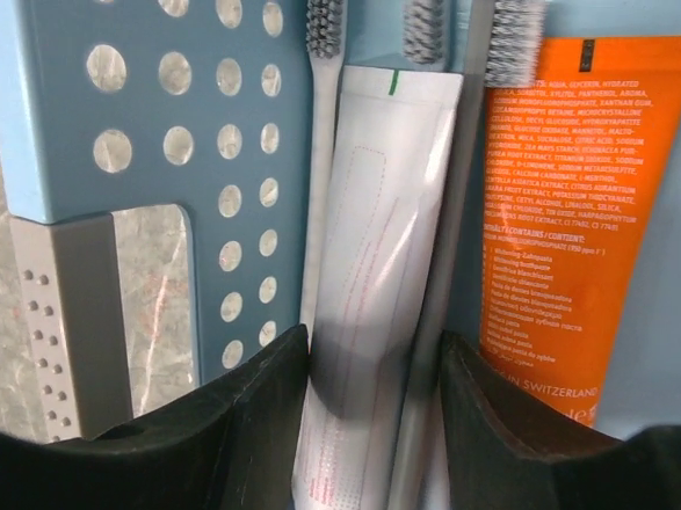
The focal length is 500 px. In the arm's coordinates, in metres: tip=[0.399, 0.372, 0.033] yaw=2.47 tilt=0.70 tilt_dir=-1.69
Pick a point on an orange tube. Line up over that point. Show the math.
Orange tube: at (582, 130)
Spot straight below the gripper: (372, 338)
Gap right in the picture ≈ 0.053 m
Gap up in the picture ≈ 0.059 m
Picture right, in the arm's axes = (cos(yaw), sin(yaw)) = (cos(2.47), sin(2.47)) = (-0.783, 0.622)
Picture up, in the arm's axes = (-sin(yaw), cos(yaw)) = (-0.622, -0.783)
Move = gap right · picture right + gap up · picture up = 0.053 · (-0.783, 0.622) + 0.059 · (-0.622, -0.783) = (-0.078, -0.013) m
Target = tip + move = (0.399, 0.372) + (-0.078, -0.013) = (0.321, 0.359) m
Length of the move = √((-0.078)² + (-0.013)²) = 0.079 m
Lined up before the move (within 0.02 m)? 0.079 ≥ 0.02, so no
